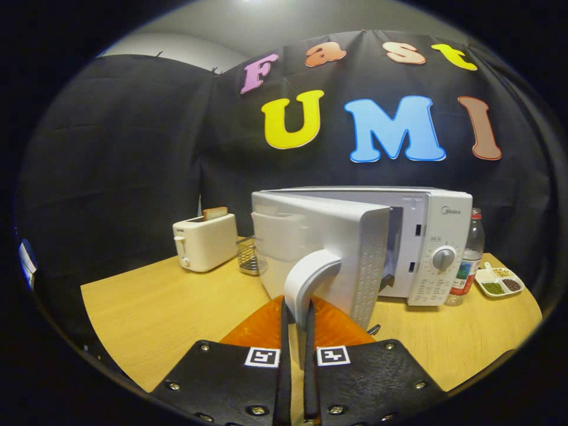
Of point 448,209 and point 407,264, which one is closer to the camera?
point 448,209

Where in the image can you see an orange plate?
(340, 328)

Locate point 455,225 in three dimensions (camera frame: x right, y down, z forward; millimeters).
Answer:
(250, 18, 200)

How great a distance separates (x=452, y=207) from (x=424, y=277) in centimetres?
14.0

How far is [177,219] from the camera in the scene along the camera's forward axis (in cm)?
95.2

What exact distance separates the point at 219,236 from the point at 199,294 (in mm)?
233

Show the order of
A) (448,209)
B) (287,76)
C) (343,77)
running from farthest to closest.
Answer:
(287,76) > (343,77) > (448,209)

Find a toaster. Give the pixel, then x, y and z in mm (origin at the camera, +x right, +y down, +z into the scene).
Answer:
[205,241], at (-231, 94, 532)

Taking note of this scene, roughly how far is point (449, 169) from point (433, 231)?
17.37 inches

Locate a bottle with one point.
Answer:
(470, 254)

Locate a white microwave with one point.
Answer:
(435, 242)

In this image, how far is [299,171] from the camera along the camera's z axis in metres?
0.76

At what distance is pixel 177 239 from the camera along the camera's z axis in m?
0.52

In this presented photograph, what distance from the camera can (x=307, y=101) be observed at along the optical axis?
69.1cm

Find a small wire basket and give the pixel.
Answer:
[247,257]

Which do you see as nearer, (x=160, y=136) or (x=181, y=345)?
(x=181, y=345)

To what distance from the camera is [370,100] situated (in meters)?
0.55

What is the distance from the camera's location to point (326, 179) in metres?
0.70

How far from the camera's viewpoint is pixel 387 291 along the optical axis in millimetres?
309

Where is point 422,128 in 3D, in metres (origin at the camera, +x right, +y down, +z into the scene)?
(0.458, -0.341, 0.472)

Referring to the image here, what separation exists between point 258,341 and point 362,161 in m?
0.68

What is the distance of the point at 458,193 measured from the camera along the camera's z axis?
0.20m
